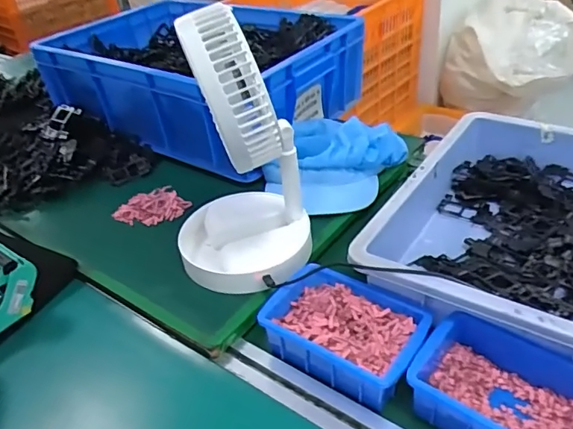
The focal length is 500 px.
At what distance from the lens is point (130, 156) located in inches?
29.71

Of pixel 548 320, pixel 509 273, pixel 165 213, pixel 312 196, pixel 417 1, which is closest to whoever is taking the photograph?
pixel 548 320

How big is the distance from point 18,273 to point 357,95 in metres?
0.608

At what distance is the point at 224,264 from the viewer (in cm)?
56.2

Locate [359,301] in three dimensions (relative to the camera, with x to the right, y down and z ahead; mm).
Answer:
(74, 88, 504)

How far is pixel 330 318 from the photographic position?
19.59 inches

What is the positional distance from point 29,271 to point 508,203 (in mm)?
576

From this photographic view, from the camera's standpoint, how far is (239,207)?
25.95 inches

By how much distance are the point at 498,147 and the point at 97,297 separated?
563 millimetres

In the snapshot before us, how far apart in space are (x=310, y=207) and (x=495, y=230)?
0.745 feet

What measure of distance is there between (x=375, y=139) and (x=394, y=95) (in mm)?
834

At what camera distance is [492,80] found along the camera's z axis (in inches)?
53.47

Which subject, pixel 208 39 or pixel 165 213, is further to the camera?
pixel 165 213

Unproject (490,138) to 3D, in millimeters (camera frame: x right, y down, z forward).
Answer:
(288, -107, 706)

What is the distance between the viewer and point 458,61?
4.692 feet

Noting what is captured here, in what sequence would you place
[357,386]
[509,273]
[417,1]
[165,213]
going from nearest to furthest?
[357,386]
[509,273]
[165,213]
[417,1]

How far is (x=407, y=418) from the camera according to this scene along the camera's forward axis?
19.09 inches

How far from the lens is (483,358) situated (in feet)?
1.525

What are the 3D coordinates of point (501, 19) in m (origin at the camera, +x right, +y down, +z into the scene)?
(0.574, -0.523, 1.339)

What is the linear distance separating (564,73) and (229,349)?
3.988 ft

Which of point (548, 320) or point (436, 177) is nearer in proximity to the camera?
point (548, 320)

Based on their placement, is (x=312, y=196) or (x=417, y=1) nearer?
(x=312, y=196)

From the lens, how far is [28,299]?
546 millimetres
